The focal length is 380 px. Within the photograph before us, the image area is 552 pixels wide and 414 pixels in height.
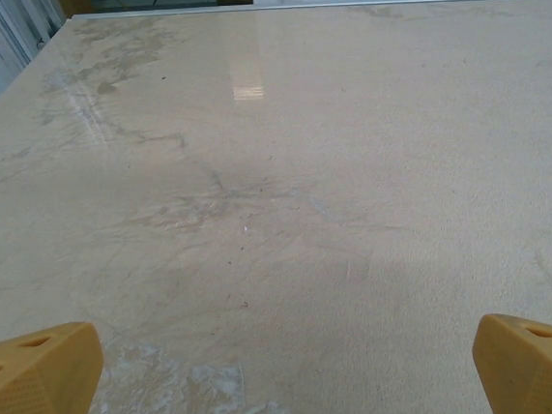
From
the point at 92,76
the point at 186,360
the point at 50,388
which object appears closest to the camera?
the point at 50,388

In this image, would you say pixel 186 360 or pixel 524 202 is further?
pixel 524 202

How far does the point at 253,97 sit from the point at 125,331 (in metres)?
0.182

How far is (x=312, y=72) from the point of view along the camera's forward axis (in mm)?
296

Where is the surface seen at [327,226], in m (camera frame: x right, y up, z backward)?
(0.027, -0.010, -0.202)

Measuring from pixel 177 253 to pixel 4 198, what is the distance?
0.126m

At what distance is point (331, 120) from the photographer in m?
0.257

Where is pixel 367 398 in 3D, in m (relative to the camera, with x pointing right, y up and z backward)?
(0.036, -0.075, -0.149)

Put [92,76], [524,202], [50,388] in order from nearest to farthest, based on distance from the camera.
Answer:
[50,388] < [524,202] < [92,76]

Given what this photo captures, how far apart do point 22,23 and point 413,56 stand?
1.257 feet

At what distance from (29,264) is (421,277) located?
0.660 feet

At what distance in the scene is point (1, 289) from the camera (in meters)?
0.193

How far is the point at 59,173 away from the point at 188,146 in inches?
3.30

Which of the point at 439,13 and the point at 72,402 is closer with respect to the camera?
the point at 72,402

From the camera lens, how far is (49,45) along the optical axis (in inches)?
14.13

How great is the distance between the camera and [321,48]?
0.317 meters

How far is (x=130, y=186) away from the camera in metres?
0.232

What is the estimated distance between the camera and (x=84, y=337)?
90mm

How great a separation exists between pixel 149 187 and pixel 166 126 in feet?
0.189

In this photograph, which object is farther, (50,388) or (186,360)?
(186,360)

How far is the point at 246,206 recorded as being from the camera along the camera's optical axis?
0.215m

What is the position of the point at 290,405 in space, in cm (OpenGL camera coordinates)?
(0.6, -7.8, -14.9)

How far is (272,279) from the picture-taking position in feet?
0.607
